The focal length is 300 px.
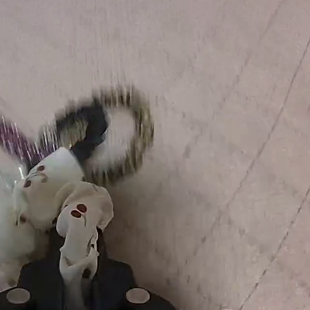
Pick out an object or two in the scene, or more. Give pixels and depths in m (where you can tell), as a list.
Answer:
- white cherry-print scrunchie (70, 209): 0.108 m
- dark band (93, 130)
- pink bed sheet (270, 95): 0.175 m

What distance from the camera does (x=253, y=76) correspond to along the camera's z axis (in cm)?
18.3

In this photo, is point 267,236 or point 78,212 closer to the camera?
point 78,212

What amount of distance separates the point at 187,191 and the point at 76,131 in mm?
69

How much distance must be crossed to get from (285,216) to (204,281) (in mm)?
51

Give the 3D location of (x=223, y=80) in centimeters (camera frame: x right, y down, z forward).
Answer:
(4.5, -4.6, 18.5)

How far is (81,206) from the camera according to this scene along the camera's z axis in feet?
0.368

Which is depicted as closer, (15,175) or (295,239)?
(295,239)

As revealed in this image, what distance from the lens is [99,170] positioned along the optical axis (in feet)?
0.544

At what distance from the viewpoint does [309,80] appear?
0.578 feet

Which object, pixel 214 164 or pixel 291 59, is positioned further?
pixel 291 59

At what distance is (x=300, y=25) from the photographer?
0.660 feet

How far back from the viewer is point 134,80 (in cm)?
19.5

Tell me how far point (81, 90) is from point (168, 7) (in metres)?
0.107

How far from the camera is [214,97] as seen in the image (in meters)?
0.180

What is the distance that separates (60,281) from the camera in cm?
8.3

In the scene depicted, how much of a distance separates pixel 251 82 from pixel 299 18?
0.089m

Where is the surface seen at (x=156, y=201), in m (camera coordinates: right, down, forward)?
(0.001, 0.024, 0.154)
